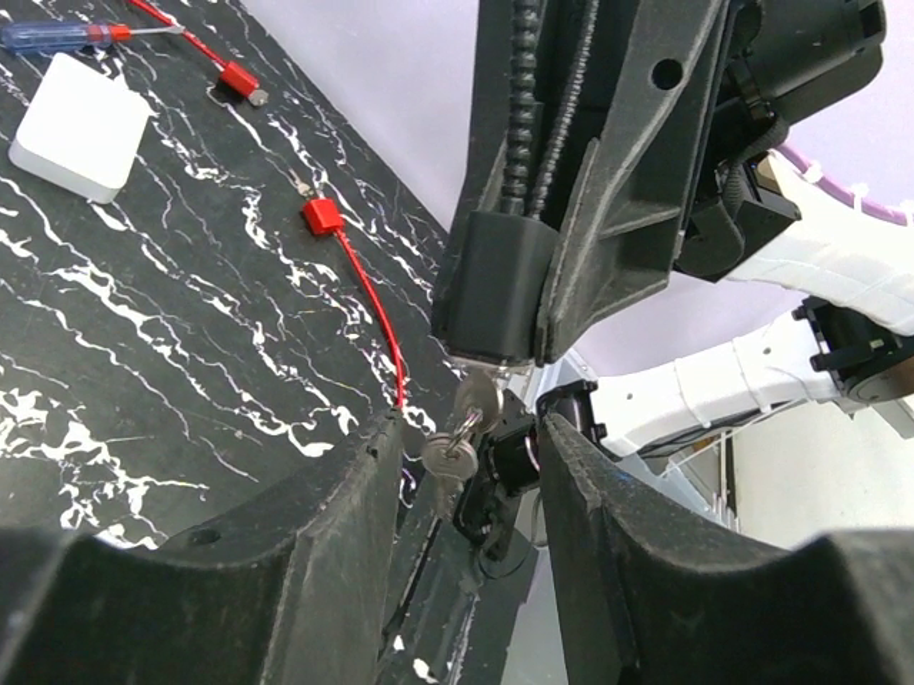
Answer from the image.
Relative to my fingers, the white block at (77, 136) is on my left.
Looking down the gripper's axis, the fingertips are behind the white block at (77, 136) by 31.9 centimetres.
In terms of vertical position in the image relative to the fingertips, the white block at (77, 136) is further up.
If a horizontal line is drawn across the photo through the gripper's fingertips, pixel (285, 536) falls below it.
